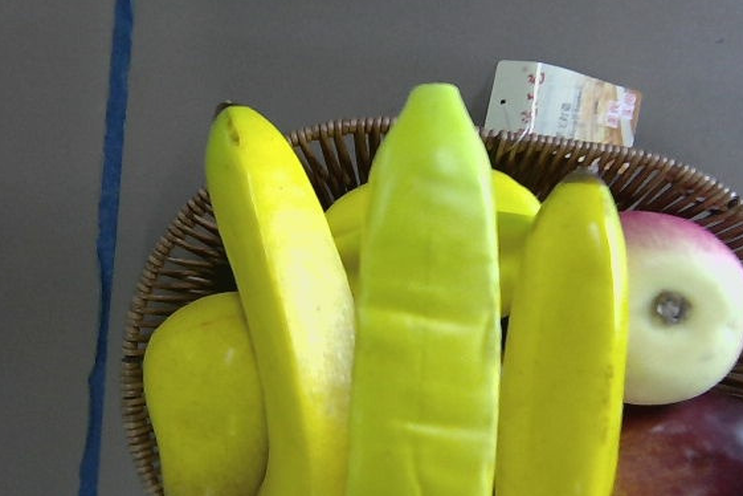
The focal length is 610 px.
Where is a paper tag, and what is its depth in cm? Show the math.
Location: (538, 97)
Edge pixels: (491, 93), (638, 110)
Size in the image = sqrt((638 - 491)^2 + (110 - 93)^2) = 148 px
Physical size: about 7.3 cm
Depth = focal length * physical size / size in the image = 610 * 7.3 / 148 = 30.1 cm
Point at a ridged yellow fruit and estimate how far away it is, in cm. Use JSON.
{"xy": [568, 329], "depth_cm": 20.2}
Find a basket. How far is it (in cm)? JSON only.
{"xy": [186, 269], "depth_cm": 27.7}
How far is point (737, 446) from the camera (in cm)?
25.1
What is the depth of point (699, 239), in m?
0.233
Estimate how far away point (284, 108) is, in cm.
30.3
